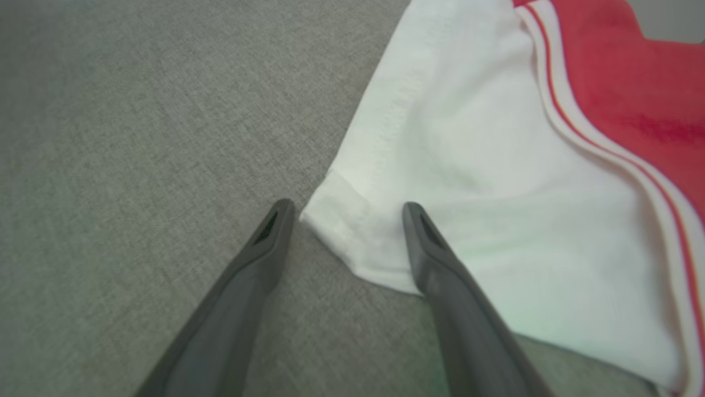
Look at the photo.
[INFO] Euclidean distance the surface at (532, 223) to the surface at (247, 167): 4 in.
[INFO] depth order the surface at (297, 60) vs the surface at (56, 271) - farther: The surface at (297, 60).
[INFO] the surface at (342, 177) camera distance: 4 in.
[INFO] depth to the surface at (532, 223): 4 in.
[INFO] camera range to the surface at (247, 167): 4 in.
